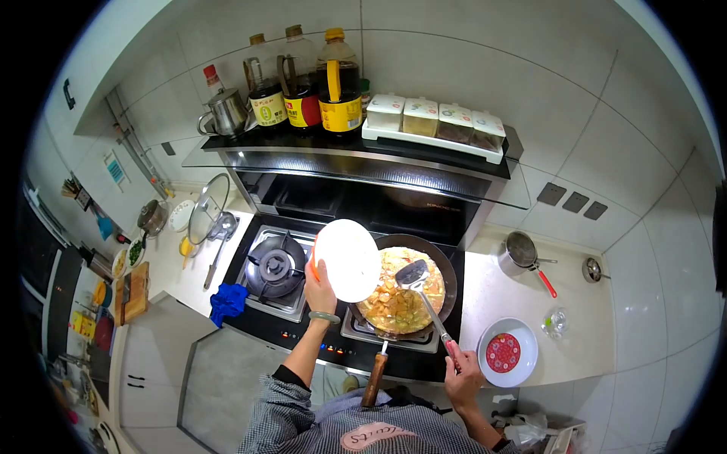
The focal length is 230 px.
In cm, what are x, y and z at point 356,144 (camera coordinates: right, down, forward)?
(-4.6, -22.2, 51.5)

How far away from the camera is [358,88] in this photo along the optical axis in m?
0.399

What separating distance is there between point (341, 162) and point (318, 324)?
39.4 cm

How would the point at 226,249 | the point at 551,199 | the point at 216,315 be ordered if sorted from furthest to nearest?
the point at 226,249 → the point at 216,315 → the point at 551,199

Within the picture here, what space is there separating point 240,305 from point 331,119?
2.243ft

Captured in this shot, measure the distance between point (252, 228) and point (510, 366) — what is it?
3.754 feet

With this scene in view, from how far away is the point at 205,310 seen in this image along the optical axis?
2.250ft

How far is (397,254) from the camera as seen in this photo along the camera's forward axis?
0.732m

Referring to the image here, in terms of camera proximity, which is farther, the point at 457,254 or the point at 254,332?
the point at 457,254

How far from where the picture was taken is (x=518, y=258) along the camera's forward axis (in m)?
0.761

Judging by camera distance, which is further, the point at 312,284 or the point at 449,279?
the point at 449,279

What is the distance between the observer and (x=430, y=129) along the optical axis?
1.408 feet

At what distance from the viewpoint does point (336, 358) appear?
0.648m

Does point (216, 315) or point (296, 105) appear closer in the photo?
point (296, 105)

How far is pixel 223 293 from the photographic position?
0.714m

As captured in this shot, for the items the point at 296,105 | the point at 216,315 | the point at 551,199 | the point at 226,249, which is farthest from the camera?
the point at 226,249

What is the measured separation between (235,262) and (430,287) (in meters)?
0.739

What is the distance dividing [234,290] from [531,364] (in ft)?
3.486

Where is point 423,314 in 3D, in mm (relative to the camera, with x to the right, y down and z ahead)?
(135, 217, 638)

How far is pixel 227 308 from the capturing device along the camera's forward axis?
0.688 metres

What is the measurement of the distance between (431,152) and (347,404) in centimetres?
69.4

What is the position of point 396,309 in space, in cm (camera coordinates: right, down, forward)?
(5.9, 19.9, 64.3)

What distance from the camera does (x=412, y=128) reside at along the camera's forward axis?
43.7 cm
